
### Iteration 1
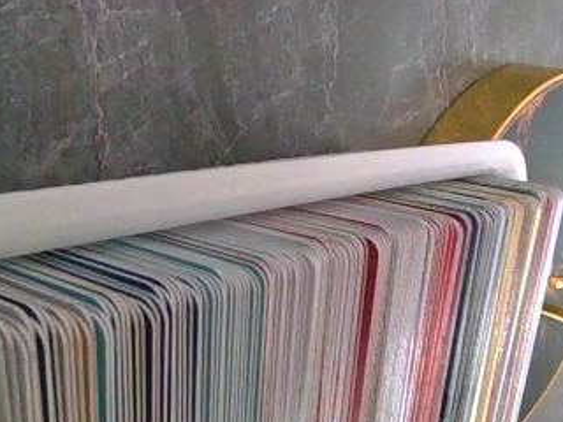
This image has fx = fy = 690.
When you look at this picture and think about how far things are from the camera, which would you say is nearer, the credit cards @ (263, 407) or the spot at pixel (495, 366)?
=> the credit cards @ (263, 407)
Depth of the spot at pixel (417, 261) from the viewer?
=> 4.9 inches
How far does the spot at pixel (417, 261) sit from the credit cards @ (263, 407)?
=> 1.6 inches

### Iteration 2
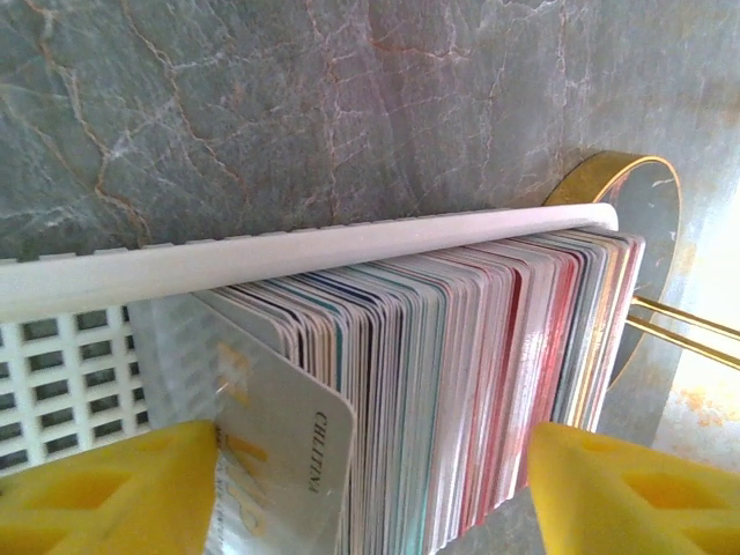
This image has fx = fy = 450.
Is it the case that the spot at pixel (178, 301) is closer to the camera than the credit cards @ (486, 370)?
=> yes
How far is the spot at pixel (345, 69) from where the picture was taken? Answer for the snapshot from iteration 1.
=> 7.2 inches
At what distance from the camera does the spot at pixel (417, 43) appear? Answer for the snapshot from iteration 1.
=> 8.0 inches
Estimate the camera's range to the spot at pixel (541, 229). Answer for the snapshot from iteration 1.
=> 6.3 inches
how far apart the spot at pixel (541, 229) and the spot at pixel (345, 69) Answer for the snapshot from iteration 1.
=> 2.5 inches
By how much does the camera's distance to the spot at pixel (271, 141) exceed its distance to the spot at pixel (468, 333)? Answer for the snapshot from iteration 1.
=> 0.9 inches
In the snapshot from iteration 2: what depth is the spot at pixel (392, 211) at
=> 5.9 inches
